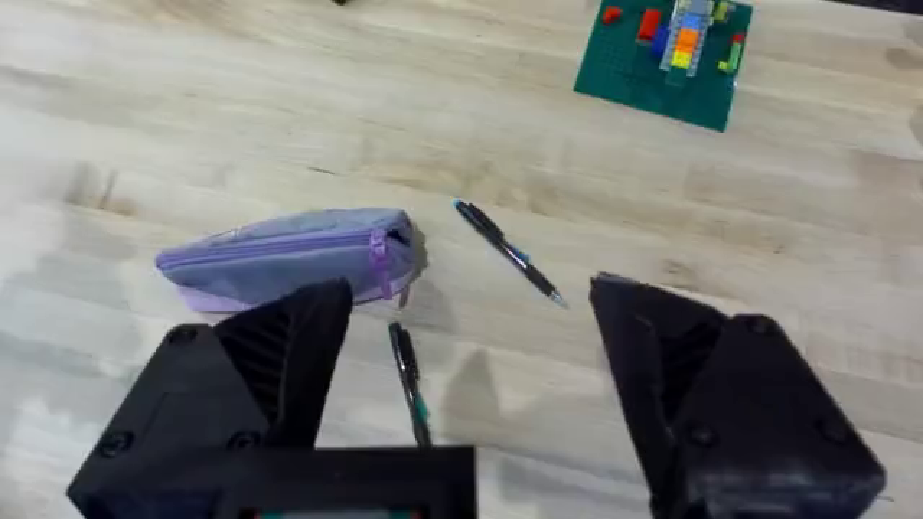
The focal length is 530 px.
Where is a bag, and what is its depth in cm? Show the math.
Location: (289, 258)
Edges: (158, 270), (418, 251)
Size in pixels = sqrt((418 - 158)**2 + (270 - 251)**2) = 261 px
Actual size ~ 21.2 cm
Distance from the camera = focal length * actual size / size in pixels = 530 * 21.2 / 261 = 43.0 cm
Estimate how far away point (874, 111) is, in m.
0.543
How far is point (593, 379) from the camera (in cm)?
47.8
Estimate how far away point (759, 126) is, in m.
0.542
